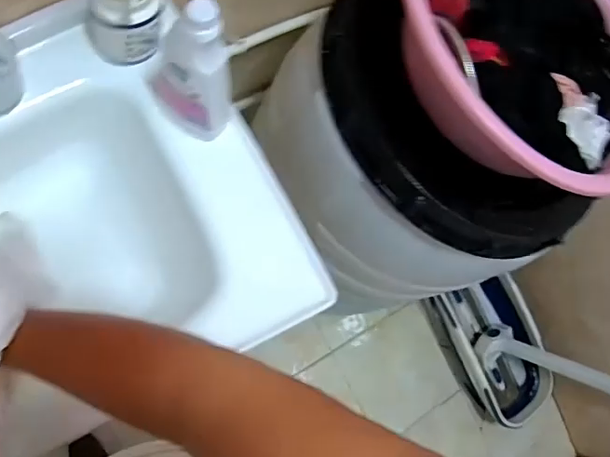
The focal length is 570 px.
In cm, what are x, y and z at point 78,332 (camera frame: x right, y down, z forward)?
(-14.8, 6.6, 35.0)

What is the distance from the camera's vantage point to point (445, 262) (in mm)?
888

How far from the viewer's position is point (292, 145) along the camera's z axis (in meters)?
0.93

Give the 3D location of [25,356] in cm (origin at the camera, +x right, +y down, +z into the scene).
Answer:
(-19.7, 8.8, 36.4)

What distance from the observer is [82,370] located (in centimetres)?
34.4

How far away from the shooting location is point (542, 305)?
1.50 meters

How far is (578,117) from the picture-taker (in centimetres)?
67.8

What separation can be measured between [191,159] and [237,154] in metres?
0.06

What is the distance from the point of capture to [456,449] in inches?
55.49

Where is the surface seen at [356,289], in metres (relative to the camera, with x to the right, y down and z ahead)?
(0.086, 0.099, 0.941)

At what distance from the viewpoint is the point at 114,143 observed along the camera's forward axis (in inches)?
28.80

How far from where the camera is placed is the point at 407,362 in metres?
1.66

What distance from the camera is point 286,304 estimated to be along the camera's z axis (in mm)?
672

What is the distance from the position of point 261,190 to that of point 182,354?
37.7 centimetres
